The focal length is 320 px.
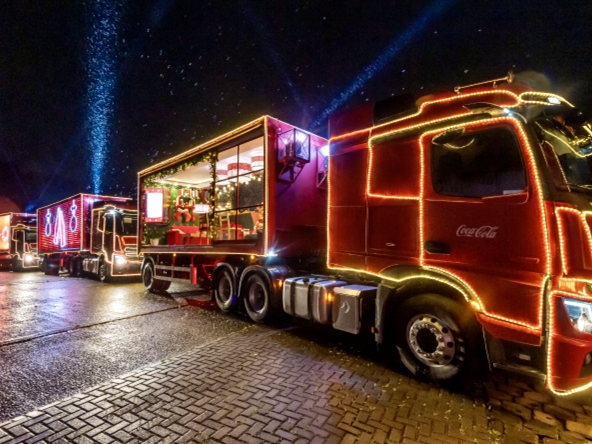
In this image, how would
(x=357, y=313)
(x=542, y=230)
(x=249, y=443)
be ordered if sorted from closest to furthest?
(x=249, y=443)
(x=542, y=230)
(x=357, y=313)

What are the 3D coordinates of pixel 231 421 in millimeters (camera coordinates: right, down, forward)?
(-603, 1848, 2930)

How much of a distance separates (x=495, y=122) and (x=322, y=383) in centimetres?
351

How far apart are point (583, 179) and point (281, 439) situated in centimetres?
441

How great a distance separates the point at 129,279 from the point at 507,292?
15342mm

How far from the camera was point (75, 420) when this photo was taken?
9.46 ft

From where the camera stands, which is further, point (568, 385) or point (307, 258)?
point (307, 258)

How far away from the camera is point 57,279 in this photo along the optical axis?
15.6 m

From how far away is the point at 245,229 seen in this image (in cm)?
1037

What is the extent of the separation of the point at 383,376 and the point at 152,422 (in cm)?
271

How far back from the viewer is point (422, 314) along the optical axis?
3.90 meters

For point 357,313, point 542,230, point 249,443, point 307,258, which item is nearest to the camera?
point 249,443

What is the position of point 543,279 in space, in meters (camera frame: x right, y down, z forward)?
(2.31, 0.54, 3.09)

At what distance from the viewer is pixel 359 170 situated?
4.80 meters

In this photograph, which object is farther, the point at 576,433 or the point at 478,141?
the point at 478,141

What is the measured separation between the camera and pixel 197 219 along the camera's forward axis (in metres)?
11.9

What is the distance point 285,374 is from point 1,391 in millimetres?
3248

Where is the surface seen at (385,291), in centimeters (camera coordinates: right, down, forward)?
(116, 91, 421)

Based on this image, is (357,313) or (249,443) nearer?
(249,443)

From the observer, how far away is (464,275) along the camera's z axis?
3.59 m

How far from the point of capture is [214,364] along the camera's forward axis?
4304 mm

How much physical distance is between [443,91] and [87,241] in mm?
16144

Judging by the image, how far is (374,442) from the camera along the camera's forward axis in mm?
2679
